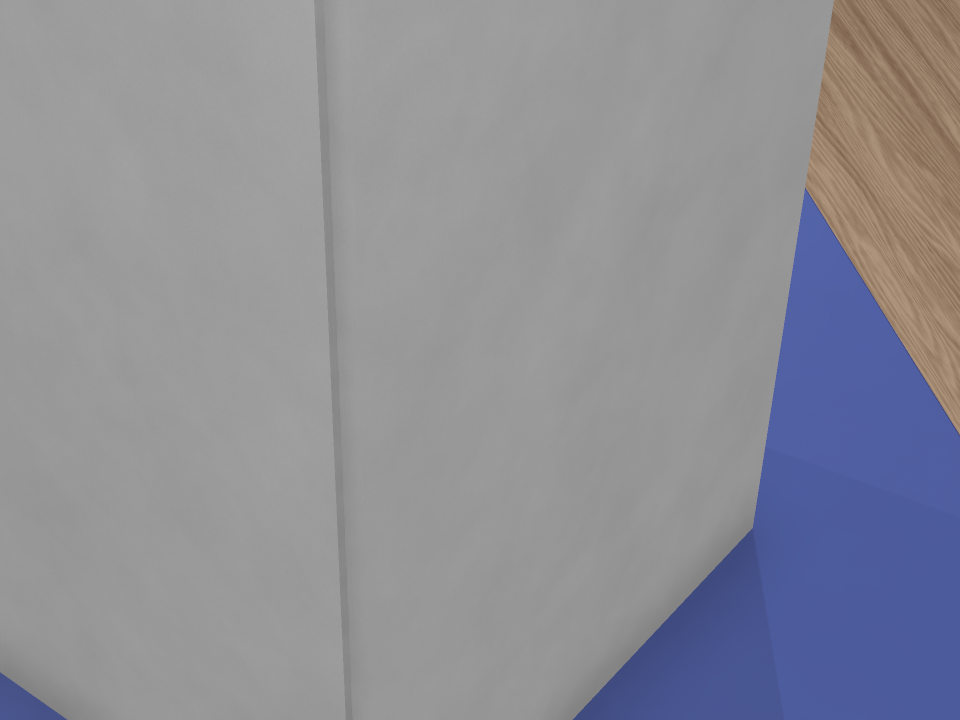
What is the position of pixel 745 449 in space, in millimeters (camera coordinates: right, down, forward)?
(122, 41, 874)

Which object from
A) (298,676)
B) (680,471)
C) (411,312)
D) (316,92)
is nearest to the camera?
(316,92)

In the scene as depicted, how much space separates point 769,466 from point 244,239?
0.463 m

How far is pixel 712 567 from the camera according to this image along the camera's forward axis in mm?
905

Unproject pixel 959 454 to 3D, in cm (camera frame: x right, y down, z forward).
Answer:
(24.5, 4.8, 97.3)

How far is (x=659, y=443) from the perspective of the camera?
78.6 cm

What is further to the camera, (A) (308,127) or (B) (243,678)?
(B) (243,678)

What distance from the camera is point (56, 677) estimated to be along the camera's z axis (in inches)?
32.11

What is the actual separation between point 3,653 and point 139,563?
15.9cm

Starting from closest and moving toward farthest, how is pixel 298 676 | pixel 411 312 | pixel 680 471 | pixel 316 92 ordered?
pixel 316 92, pixel 411 312, pixel 298 676, pixel 680 471

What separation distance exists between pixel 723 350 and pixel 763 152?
0.094 m

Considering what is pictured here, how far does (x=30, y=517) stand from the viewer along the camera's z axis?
751 mm

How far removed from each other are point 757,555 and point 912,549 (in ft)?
0.249

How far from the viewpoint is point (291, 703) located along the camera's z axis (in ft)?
2.280

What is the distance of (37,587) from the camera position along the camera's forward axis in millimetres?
781

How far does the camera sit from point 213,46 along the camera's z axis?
20.72 inches

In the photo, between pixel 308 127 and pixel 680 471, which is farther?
pixel 680 471

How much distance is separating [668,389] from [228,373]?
0.740 feet

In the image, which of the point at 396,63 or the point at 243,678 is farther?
the point at 243,678

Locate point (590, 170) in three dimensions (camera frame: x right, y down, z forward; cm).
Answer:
(3.7, -6.3, 63.6)

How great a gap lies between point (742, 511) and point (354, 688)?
296mm

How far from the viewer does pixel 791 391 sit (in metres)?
1.008

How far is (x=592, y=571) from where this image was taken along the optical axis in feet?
2.572
